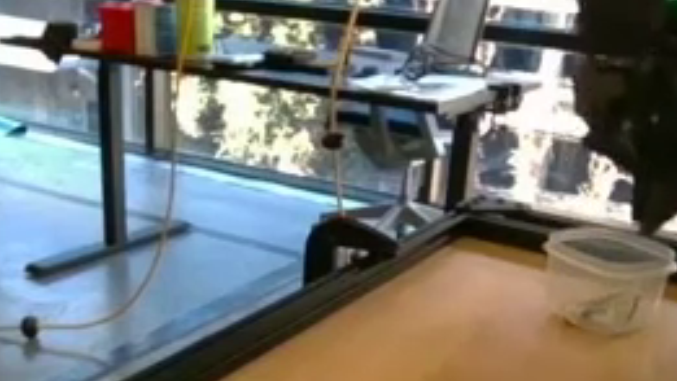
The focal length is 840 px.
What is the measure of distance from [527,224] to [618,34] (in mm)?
344

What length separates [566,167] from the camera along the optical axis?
10.452 feet

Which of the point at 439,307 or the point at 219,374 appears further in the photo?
the point at 439,307

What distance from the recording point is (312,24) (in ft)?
11.55

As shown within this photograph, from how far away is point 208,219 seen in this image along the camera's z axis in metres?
3.58

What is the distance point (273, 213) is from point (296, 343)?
10.244ft

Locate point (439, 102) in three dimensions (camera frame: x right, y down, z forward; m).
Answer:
(0.248, -0.211, 2.065)

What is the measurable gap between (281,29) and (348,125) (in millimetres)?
1273

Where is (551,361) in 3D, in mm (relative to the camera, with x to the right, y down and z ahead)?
(148, 118, 566)

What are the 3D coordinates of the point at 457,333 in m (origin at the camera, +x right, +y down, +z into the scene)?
(0.088, 0.105, 0.606)

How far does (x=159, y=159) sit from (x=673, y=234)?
3.58 metres

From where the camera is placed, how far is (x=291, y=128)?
3763 mm

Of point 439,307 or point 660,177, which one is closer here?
point 660,177

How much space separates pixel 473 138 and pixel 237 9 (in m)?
1.68

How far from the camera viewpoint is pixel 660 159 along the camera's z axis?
1.696 feet

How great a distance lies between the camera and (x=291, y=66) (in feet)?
7.69

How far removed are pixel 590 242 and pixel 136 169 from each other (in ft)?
11.72

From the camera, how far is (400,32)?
11.324ft

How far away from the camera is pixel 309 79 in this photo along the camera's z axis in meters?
2.20

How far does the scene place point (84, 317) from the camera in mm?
2566
